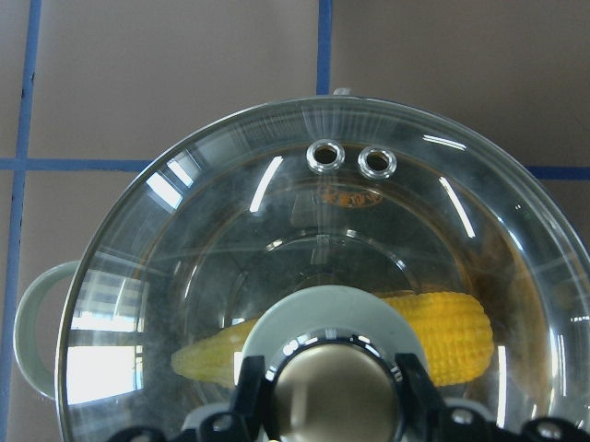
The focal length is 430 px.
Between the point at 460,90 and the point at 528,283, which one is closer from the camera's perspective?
the point at 528,283

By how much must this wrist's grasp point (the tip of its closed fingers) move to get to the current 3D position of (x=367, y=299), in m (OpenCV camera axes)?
(0.015, -0.029, 0.002)

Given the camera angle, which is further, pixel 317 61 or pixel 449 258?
pixel 317 61

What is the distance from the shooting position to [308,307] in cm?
15.8

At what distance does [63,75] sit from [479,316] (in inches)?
14.21

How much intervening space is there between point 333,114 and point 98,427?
0.608 ft

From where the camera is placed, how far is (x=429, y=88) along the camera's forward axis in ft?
1.097

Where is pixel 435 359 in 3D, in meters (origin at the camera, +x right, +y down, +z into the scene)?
(0.069, 0.072, 0.217)

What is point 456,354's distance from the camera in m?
0.217

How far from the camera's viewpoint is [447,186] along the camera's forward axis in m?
0.213

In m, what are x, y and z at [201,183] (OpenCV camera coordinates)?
(-0.051, -0.018, 0.221)

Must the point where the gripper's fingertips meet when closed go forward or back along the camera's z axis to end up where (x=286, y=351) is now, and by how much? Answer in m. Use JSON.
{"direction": "back", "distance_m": 0.020}

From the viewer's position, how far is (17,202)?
344 millimetres

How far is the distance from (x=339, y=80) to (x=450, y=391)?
0.776ft

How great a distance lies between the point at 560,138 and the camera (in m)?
0.326

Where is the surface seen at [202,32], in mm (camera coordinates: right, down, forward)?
(-80, -152, 349)

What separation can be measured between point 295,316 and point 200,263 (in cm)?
9.4

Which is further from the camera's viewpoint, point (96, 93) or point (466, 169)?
point (96, 93)

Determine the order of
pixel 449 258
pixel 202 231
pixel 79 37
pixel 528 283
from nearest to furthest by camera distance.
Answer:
pixel 528 283 → pixel 202 231 → pixel 449 258 → pixel 79 37

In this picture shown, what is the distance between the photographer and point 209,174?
0.721ft

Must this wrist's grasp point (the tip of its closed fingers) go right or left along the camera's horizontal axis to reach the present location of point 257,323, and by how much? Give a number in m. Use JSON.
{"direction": "left", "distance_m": 0.027}

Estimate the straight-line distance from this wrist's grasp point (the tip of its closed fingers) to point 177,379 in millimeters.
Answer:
105

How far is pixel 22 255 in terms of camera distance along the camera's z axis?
1.116ft

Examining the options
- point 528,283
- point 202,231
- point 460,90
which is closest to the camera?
point 528,283

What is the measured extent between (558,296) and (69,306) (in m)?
0.225

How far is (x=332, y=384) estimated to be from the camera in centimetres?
13.1

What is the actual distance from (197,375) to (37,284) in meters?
0.096
